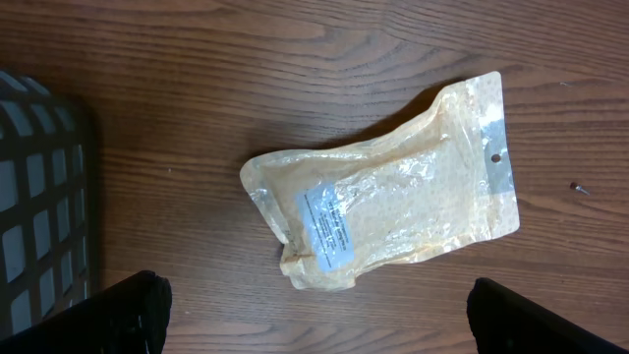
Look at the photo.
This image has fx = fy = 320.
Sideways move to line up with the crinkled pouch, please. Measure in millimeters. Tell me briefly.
67 mm to the right, approximately.

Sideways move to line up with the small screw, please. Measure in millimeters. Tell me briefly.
269 mm to the right, approximately.

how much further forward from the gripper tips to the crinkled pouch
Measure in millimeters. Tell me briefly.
Looks like 164 mm.

